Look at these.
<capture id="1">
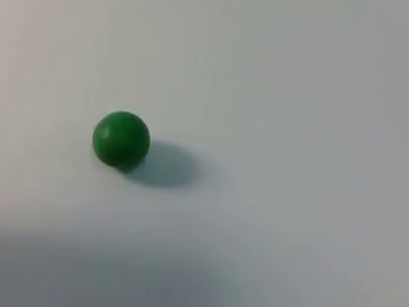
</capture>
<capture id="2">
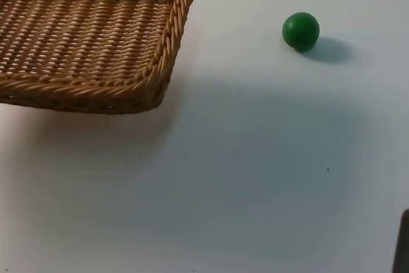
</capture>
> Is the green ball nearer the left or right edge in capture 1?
Left
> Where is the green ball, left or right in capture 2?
Right
